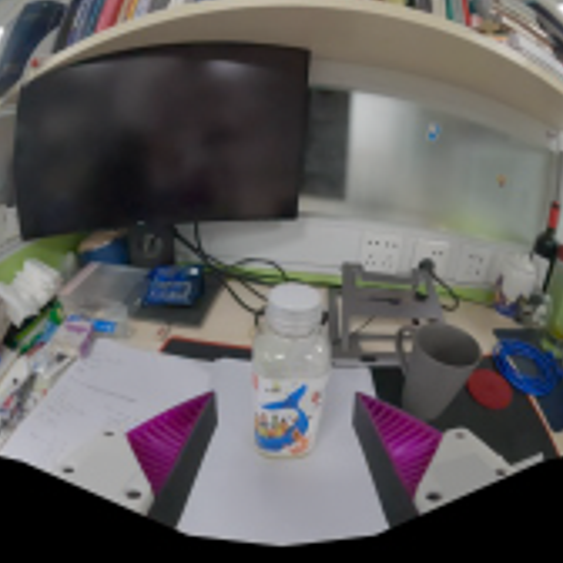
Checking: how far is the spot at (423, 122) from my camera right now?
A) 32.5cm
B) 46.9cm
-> B
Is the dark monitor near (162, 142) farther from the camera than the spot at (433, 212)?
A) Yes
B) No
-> B
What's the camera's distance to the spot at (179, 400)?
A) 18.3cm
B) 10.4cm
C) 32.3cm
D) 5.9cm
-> C
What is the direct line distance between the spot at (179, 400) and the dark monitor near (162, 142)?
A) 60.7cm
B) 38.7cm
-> B
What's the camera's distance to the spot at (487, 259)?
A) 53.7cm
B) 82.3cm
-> A
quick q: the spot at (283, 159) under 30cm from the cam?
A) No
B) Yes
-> A
